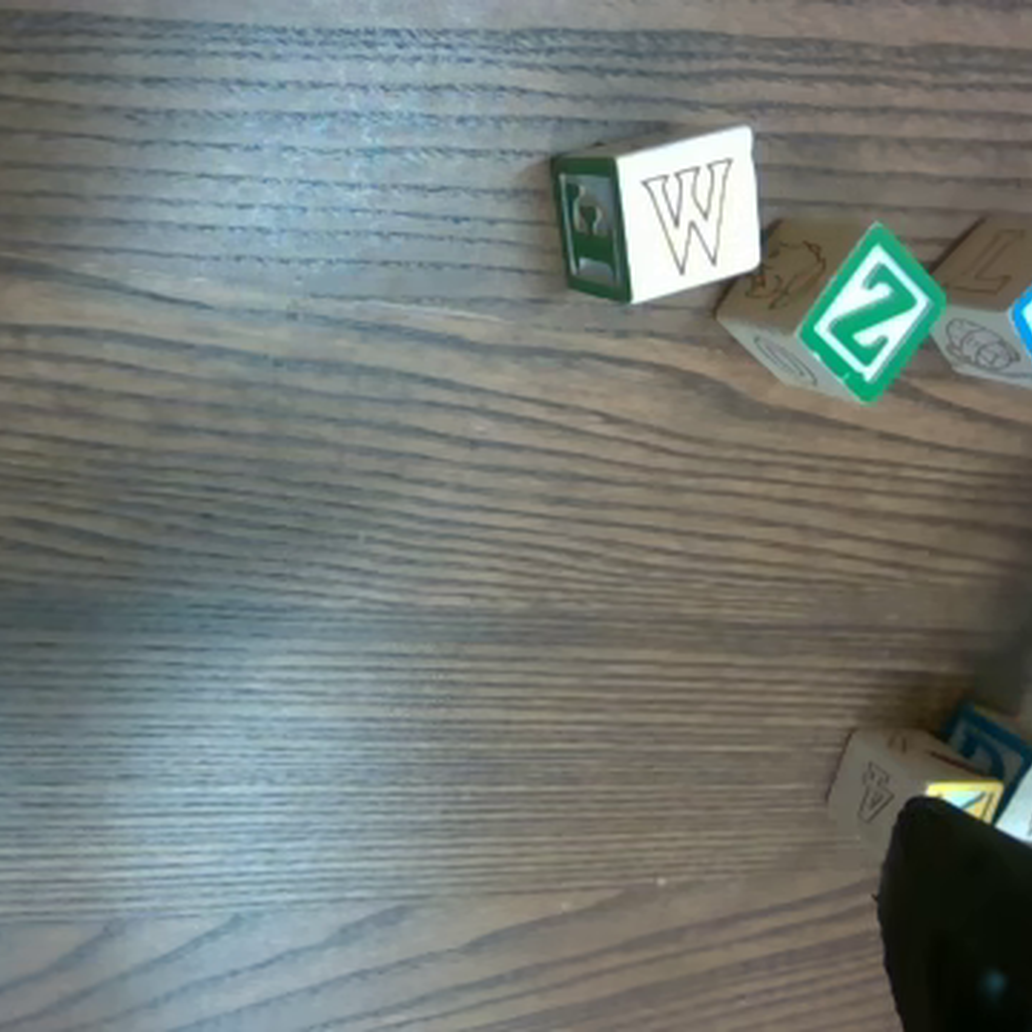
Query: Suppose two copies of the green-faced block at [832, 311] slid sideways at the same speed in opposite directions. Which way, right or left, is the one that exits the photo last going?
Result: left
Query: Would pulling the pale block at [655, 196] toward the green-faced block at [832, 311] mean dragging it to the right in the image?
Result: yes
